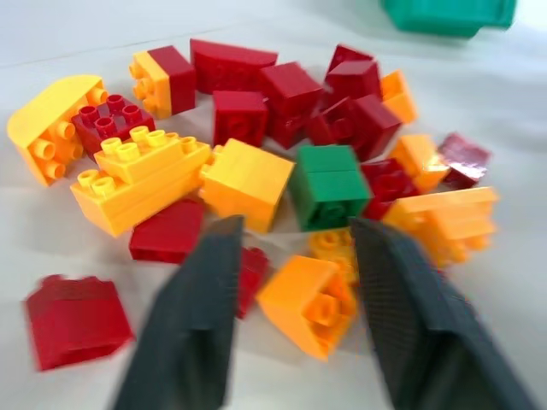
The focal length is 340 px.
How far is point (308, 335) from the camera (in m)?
0.130
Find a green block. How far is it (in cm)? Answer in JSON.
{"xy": [329, 190], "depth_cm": 16.7}
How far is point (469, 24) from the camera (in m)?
0.330
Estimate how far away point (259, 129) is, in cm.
20.1
